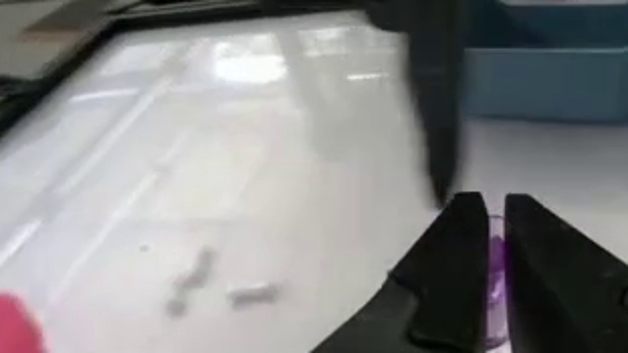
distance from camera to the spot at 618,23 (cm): 41
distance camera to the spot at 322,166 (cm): 44
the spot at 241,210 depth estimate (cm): 43
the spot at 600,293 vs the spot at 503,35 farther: spot at 503,35
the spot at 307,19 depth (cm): 62
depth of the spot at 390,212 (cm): 38
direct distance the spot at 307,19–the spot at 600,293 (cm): 57
